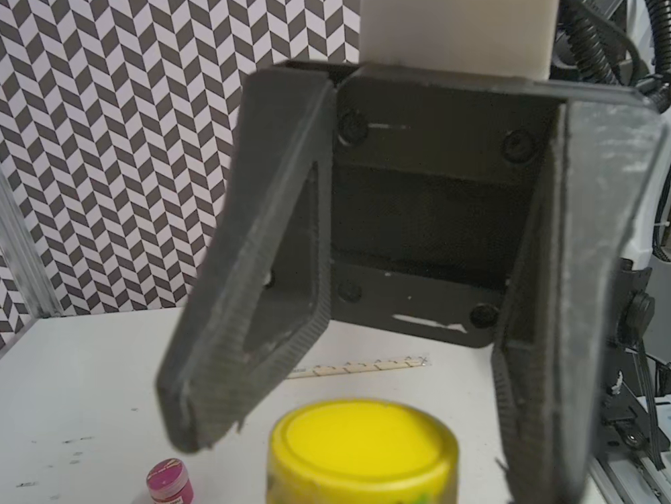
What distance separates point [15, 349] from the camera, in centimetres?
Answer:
Point [15, 349] sits about 65.4cm away.
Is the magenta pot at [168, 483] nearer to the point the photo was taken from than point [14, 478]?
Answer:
Yes
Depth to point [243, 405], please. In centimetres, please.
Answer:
Its depth is about 8.3cm.
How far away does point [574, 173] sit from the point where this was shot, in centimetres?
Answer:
About 8.3cm from the camera.
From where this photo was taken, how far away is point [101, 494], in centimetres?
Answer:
The camera is 42.0cm from point [101, 494].
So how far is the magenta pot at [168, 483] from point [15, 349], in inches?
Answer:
Just about 16.8in.
